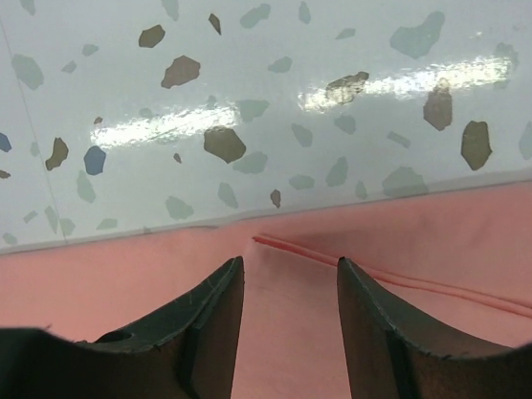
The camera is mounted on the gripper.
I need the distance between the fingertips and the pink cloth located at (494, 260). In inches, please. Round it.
4
